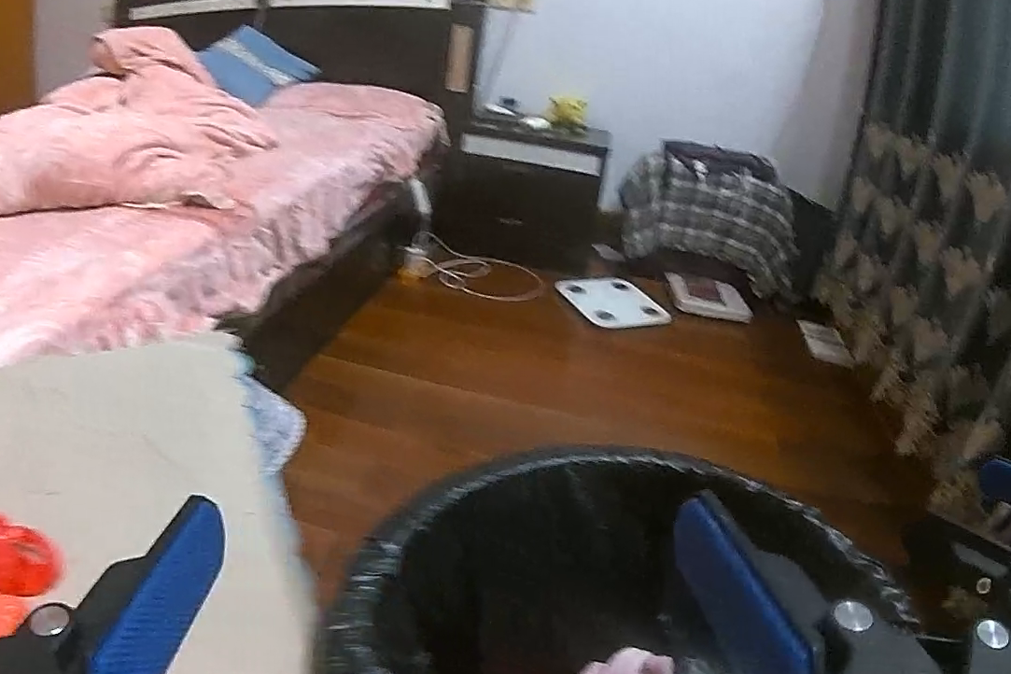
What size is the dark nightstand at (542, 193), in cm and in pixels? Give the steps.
Actual span ≈ 51.8 cm
Endpoints: (445, 177), (598, 203)
Span in pixels = √((598 - 445)² + (203 - 177)²) = 155 px
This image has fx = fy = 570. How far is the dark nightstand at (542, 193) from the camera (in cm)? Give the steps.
Depth = focal length · actual span / span in pixels = 570 · 51.8 / 155 = 190.5 cm
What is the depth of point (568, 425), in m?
1.24
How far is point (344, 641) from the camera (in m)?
0.23
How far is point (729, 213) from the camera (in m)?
1.77
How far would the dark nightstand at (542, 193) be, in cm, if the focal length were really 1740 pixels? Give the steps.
Depth = focal length · actual span / span in pixels = 1740 · 51.8 / 155 = 581.5 cm
